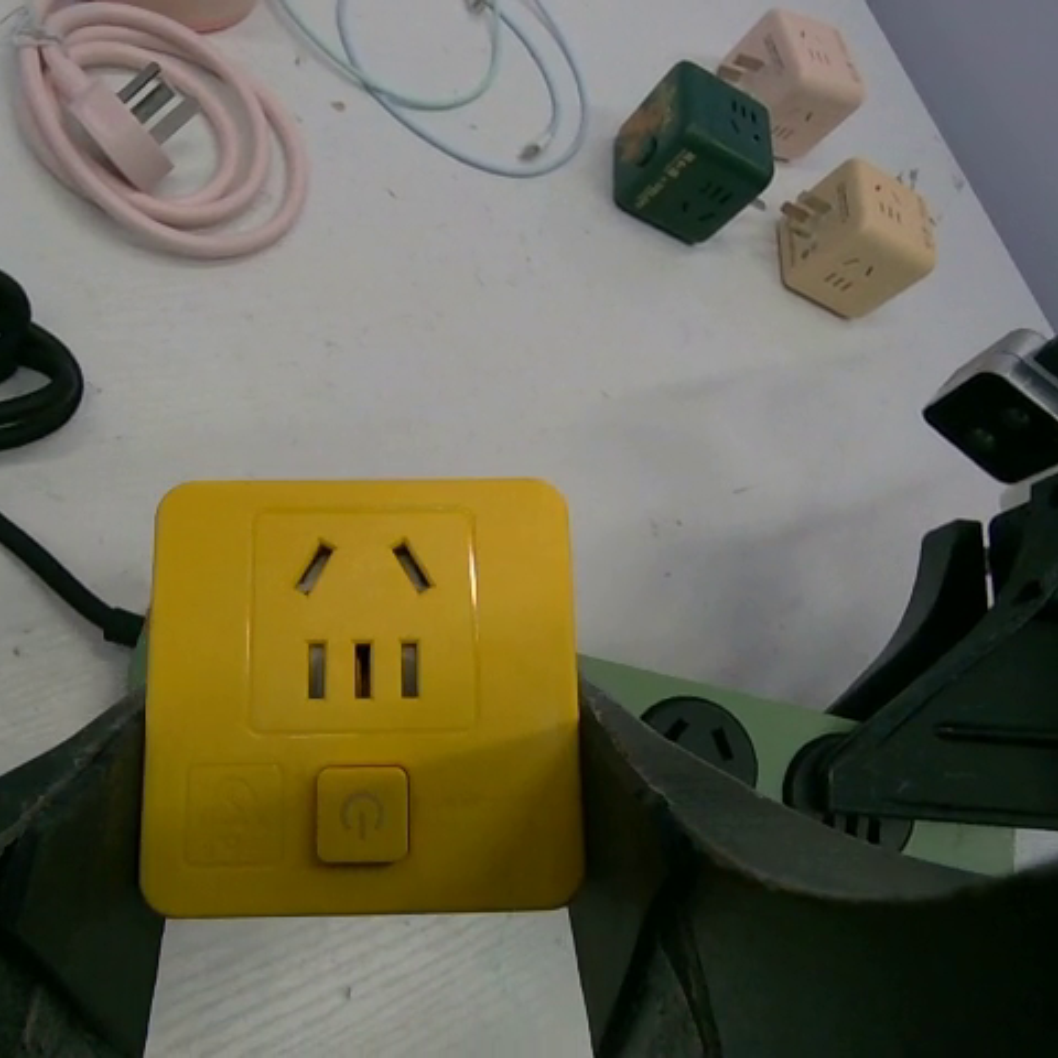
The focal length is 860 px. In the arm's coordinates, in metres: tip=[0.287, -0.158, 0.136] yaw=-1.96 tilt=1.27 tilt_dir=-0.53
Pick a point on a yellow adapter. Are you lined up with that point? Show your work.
Yellow adapter: at (362, 684)
Going straight down, the gripper lands at: (376, 677)
Offset right in the picture ≈ -0.014 m
Offset up in the picture ≈ -0.009 m
Picture right, in the arm's axes = (cos(yaw), sin(yaw)) = (cos(-1.96), sin(-1.96)) = (-0.379, -0.925)
Picture up, in the arm's axes = (-sin(yaw), cos(yaw)) = (0.925, -0.379)
Move = offset right × picture right + offset up × picture up = -0.014 × (-0.379, -0.925) + (-0.009) × (0.925, -0.379) = (-0.003, 0.016) m
New position = tip + move = (0.287, -0.158) + (-0.003, 0.016) = (0.284, -0.142) m
Length of the move = √((-0.003)² + 0.016²) = 0.016 m
Lined up (within 0.02 m)? 0.016 < 0.02, so yes
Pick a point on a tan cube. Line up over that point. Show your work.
Tan cube: at (858, 232)
Going straight down, the gripper lands at: (376, 677)
Offset right in the picture ≈ 0.298 m
Offset up in the picture ≈ 0.280 m
Picture right, in the arm's axes = (cos(yaw), sin(yaw)) = (cos(-1.96), sin(-1.96)) = (-0.379, -0.925)
Picture up, in the arm's axes = (-sin(yaw), cos(yaw)) = (0.925, -0.379)
Move = offset right × picture right + offset up × picture up = 0.298 × (-0.379, -0.925) + 0.280 × (0.925, -0.379) = (0.146, -0.382) m
New position = tip + move = (0.287, -0.158) + (0.146, -0.382) = (0.433, -0.540) m
Length of the move = √(0.146² + (-0.382)²) = 0.409 m
Lined up already (within 0.02 m)? 0.409 ≥ 0.02, so no
